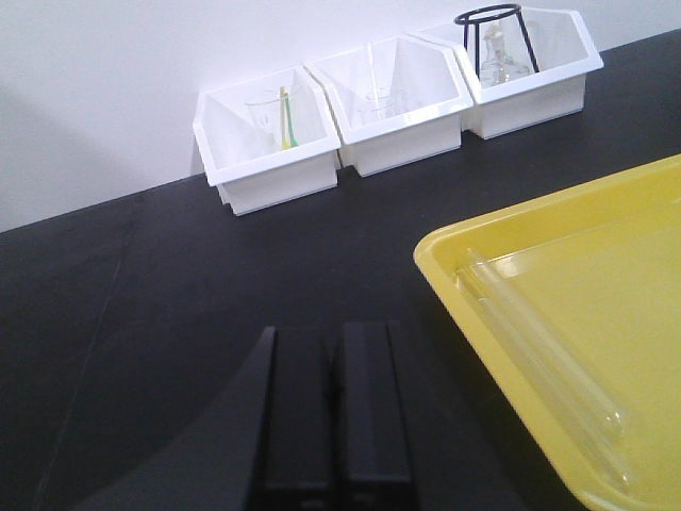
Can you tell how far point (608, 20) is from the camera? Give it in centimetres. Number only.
82.8
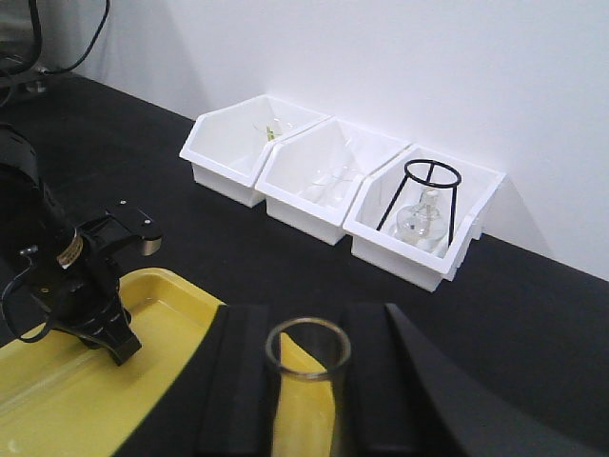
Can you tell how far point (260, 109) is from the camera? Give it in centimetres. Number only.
90.7
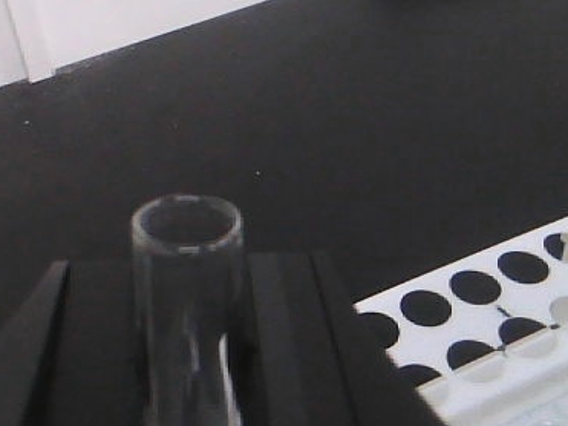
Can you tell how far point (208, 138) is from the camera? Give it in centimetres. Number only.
65.0
